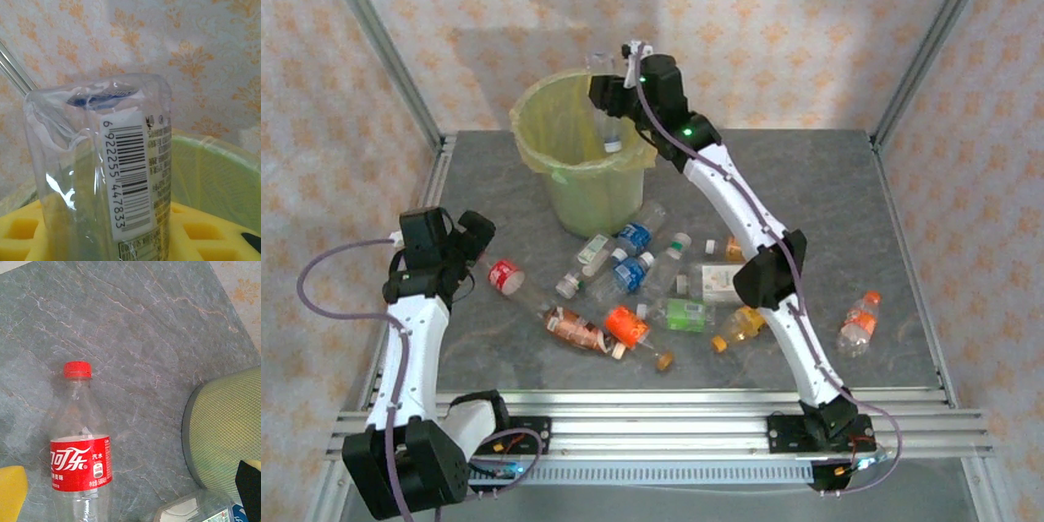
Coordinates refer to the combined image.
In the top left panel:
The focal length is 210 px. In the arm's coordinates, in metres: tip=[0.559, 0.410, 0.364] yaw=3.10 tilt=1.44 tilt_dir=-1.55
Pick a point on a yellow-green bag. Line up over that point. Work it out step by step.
Yellow-green bag: pixel (222, 169)
Going straight down, the gripper lands at: (116, 208)
Gap right in the image ≈ 0.057 m
Gap up in the image ≈ 0.060 m
Image right, in the arm's axes = (cos(yaw), sin(yaw)) = (cos(3.10), sin(3.10)) = (-0.999, 0.042)
Image up, in the arm's axes = (-sin(yaw), cos(yaw)) = (-0.042, -0.999)
Move = gap right × image right + gap up × image up = 0.057 × (-0.999, 0.042) + 0.060 × (-0.042, -0.999) = (-0.059, -0.058) m
Target = tip + move = (0.559, 0.410) + (-0.059, -0.058) = (0.500, 0.352) m
Distance to move = √((-0.059)² + (-0.058)²) = 0.083 m
Lined up to begin with (within 0.02 m)? 0.083 ≥ 0.02, so no
